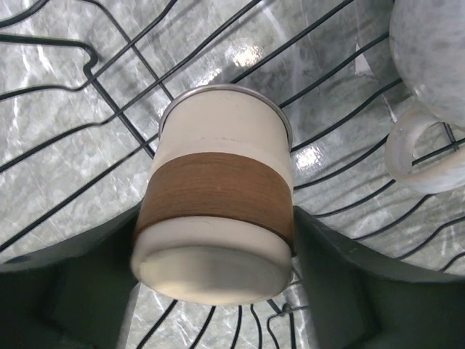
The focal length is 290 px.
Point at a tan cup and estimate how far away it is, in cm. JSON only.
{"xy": [213, 234], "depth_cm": 9.0}
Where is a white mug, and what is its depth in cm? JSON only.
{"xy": [426, 29], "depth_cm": 9.6}
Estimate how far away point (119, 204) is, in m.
0.254
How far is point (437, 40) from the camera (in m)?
0.094
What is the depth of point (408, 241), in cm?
22.6
